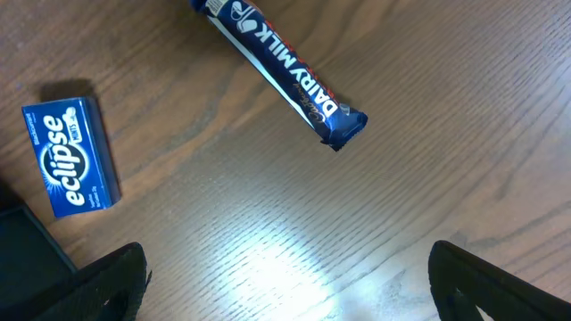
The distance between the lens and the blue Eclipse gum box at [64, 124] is 7 in.
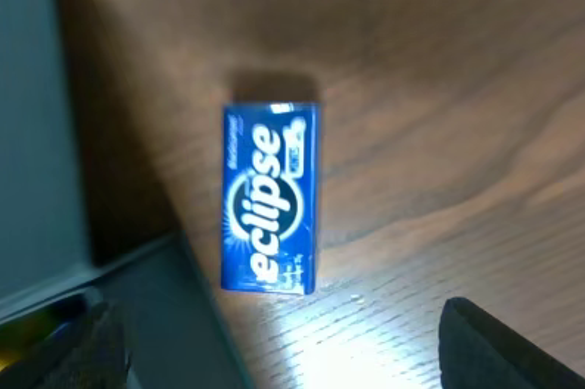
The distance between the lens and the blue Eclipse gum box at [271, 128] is 8 in.
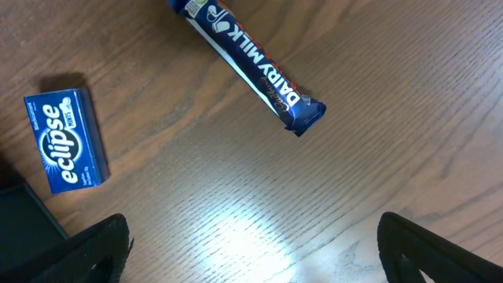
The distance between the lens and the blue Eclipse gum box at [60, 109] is 7 in.
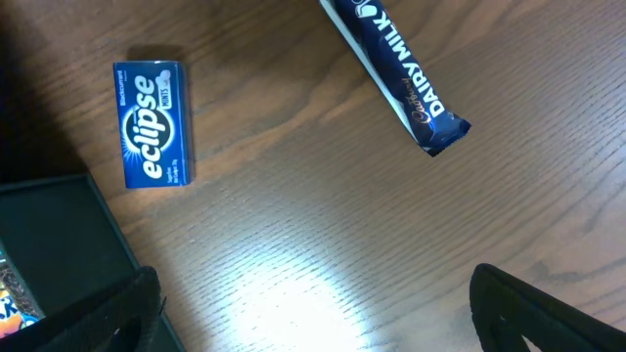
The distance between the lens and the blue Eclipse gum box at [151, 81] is 7 in.
